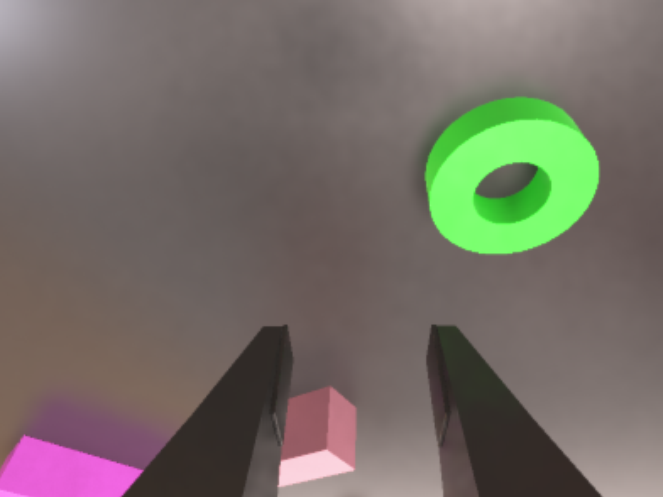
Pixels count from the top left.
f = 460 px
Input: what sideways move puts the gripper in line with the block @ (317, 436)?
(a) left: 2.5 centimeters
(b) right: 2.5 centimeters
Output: a
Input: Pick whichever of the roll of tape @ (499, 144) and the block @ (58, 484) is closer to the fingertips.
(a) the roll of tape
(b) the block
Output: a
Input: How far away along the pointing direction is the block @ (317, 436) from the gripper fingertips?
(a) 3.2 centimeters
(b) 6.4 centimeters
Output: b
